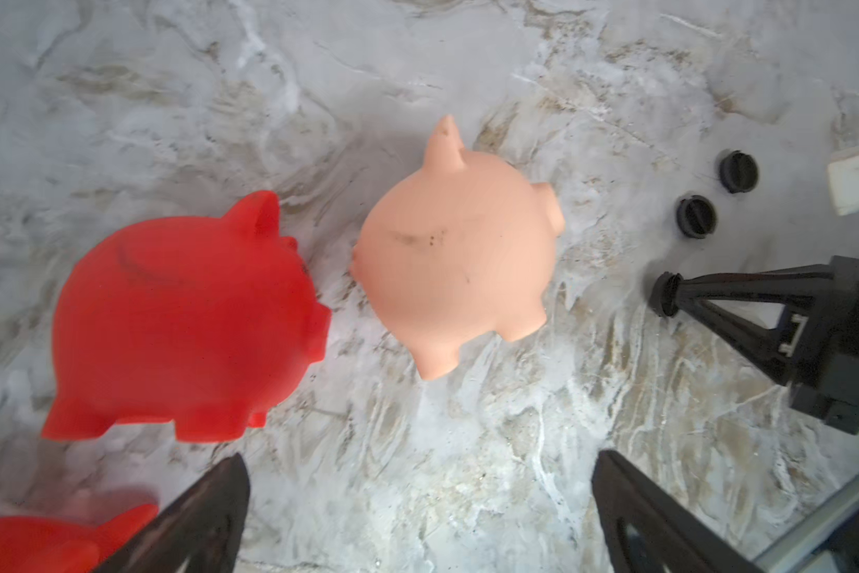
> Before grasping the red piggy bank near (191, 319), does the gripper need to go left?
Yep.
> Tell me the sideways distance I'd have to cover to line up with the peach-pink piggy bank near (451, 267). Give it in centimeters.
Right: 1.4 centimeters.
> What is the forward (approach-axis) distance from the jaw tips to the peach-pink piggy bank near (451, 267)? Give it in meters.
0.088 meters.
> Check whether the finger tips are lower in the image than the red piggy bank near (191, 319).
Yep.
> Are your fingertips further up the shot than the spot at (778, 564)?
Yep.
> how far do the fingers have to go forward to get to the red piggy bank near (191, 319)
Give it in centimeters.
5.8 centimeters.
